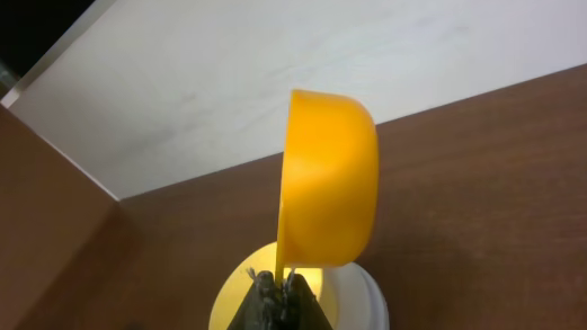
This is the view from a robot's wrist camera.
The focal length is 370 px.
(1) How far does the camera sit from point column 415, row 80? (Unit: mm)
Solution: Point column 415, row 80 sits 503 millimetres from the camera.
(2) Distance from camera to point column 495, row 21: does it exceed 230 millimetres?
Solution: yes
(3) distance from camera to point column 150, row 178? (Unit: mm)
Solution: The distance from the camera to point column 150, row 178 comes out to 907 millimetres.
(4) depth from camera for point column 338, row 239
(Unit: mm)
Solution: Seen from the camera, point column 338, row 239 lies at a depth of 102 millimetres.
